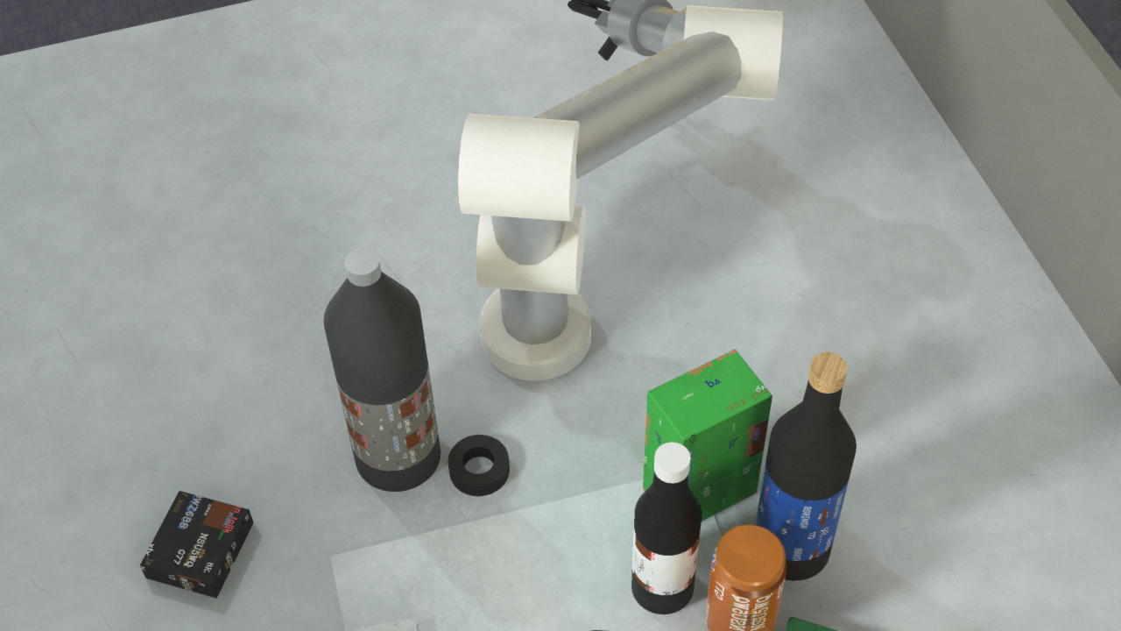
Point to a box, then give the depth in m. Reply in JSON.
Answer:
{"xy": [712, 429], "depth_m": 1.392}

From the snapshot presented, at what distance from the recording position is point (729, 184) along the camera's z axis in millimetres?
1798

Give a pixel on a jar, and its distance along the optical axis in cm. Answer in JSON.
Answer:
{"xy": [746, 580], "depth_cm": 133.8}

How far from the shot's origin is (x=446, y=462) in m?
1.57

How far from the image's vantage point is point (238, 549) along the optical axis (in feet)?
4.95

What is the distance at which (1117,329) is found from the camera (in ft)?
5.22

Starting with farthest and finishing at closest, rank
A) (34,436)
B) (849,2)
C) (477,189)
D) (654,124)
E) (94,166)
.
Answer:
1. (849,2)
2. (94,166)
3. (34,436)
4. (654,124)
5. (477,189)

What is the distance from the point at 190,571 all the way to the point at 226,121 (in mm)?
630

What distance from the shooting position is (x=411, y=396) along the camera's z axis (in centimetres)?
143.8

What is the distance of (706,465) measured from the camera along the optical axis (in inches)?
56.62

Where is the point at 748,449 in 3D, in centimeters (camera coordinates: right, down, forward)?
(17.8, 12.6, 145.9)

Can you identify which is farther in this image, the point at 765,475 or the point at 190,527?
the point at 190,527

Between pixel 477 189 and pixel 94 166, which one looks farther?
pixel 94 166

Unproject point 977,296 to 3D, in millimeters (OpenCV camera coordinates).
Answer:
(458, -21, 1691)

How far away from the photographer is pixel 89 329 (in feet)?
5.52

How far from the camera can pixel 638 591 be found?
145.0 cm

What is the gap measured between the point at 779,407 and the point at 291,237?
58.7 cm

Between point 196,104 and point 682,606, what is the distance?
88.7cm

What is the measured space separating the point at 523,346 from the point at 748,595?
39.7 cm
